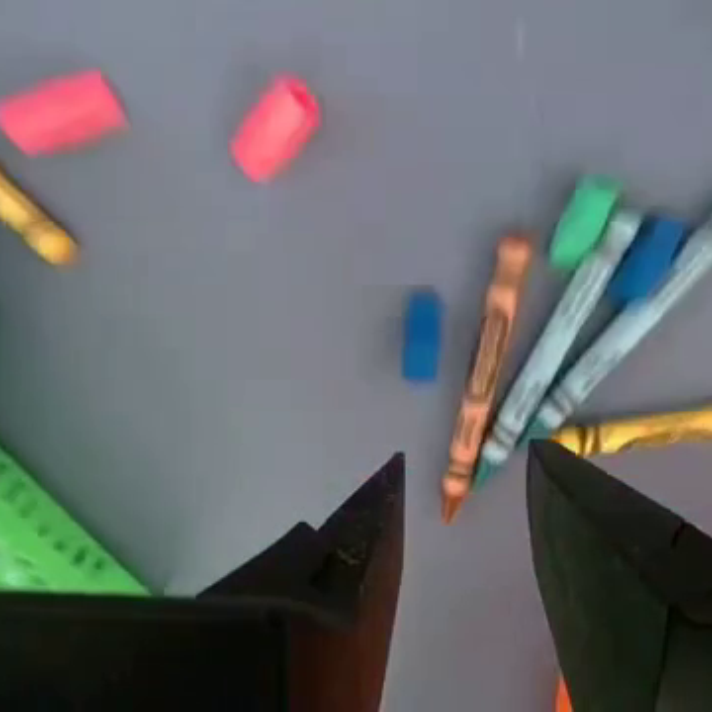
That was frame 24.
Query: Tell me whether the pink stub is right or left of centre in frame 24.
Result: left
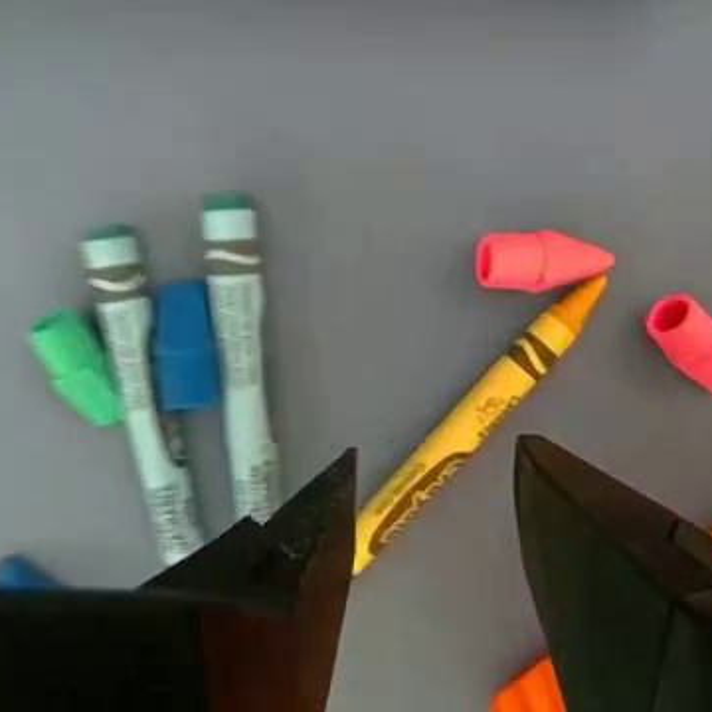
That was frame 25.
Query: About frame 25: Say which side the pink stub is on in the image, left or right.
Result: right
